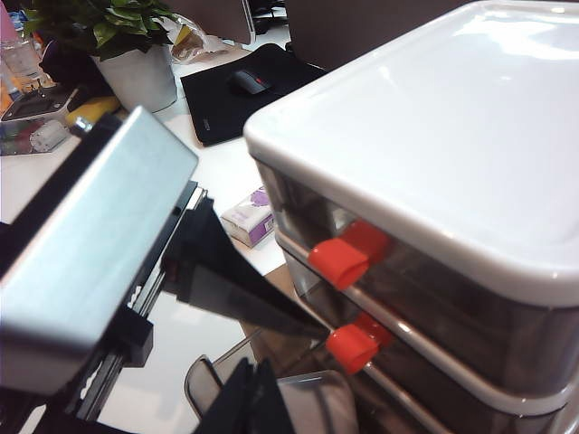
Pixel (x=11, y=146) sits 85.3 centimetres from the camera.
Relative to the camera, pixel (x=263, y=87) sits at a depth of 80.9 centimetres.
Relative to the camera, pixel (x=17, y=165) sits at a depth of 81.2 centimetres.
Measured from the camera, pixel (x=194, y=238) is 18.7 centimetres away.
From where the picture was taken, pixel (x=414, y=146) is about 13.1 centimetres away.
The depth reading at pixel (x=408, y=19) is 62.7 centimetres.
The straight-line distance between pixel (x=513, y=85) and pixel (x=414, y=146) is 5.3 centimetres.
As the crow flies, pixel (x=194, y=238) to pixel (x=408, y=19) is 58.0 centimetres.
